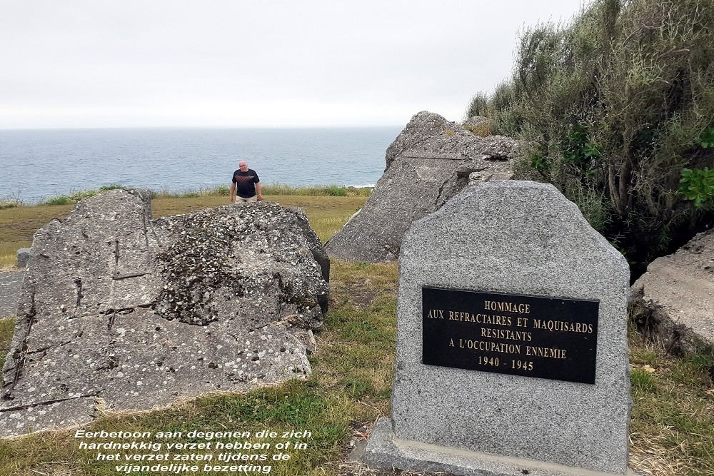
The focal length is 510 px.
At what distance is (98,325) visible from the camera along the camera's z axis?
546 centimetres

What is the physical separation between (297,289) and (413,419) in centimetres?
275

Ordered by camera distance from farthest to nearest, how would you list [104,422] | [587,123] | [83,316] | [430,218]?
1. [587,123]
2. [83,316]
3. [104,422]
4. [430,218]

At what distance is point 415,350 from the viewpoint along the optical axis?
3.86m

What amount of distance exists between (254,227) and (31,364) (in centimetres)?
290

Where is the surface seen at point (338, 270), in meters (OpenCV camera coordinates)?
(-0.35, 0.64, 9.85)

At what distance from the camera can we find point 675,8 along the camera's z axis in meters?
6.03

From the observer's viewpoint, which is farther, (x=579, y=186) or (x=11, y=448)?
(x=579, y=186)

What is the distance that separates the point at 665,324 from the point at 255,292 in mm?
4641

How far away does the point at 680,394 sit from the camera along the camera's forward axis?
4691mm

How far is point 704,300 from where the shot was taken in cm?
565

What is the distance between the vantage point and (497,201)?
3.55 meters

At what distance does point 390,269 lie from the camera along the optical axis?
385 inches

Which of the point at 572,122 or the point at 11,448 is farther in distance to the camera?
the point at 572,122

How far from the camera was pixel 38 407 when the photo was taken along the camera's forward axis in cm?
461

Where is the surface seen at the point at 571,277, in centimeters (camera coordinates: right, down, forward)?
(146, 27, 344)

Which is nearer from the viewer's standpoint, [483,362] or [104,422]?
[483,362]

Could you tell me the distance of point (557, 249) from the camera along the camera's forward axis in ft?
11.3

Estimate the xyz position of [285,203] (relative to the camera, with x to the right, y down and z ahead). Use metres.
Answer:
(-2.97, -1.42, 21.00)

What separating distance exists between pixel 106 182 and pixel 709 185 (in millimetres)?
76188

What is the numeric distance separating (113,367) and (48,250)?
2.03 metres

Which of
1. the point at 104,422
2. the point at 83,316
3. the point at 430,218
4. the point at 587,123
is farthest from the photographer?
the point at 587,123

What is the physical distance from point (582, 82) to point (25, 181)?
85.7 meters
